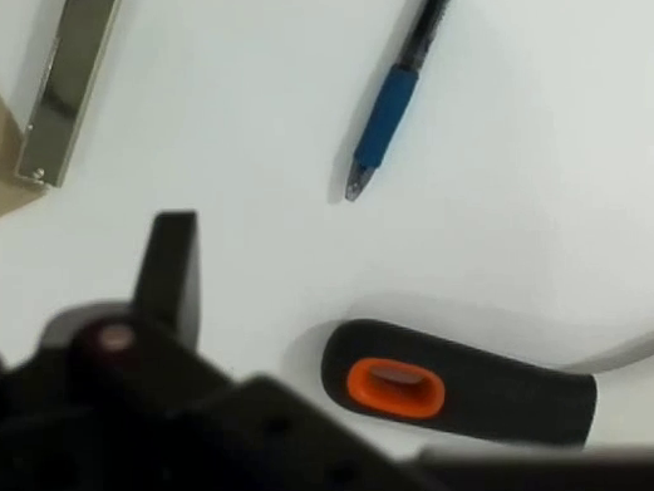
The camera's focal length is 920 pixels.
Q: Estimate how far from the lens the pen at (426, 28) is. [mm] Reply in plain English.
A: Seen from the camera, the pen at (426, 28) lies at a depth of 328 mm.
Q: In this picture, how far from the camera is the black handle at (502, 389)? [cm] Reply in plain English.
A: From the viewpoint of this photo, the black handle at (502, 389) is 34.3 cm away.
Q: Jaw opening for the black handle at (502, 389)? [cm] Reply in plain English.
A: The black handle at (502, 389) is roughly 3.3 cm across.
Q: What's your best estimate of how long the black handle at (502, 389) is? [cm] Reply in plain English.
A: The maximum extent of the black handle at (502, 389) is roughly 10.3 cm.
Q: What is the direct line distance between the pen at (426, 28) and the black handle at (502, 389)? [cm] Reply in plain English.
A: Measured in 3D, the distance from the pen at (426, 28) to the black handle at (502, 389) is 13.7 cm.
